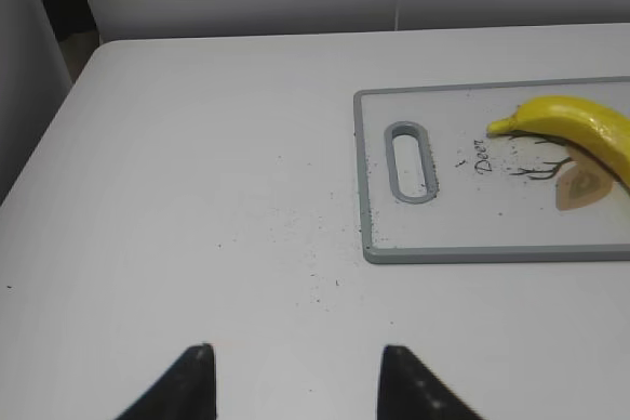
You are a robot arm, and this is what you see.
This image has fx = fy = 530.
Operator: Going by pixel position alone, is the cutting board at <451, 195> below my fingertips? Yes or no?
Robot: No
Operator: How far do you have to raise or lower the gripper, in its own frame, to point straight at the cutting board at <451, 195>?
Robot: 4.7 cm down
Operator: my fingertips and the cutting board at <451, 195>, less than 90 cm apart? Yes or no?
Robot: Yes
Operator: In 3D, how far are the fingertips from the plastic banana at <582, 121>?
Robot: About 43.9 cm
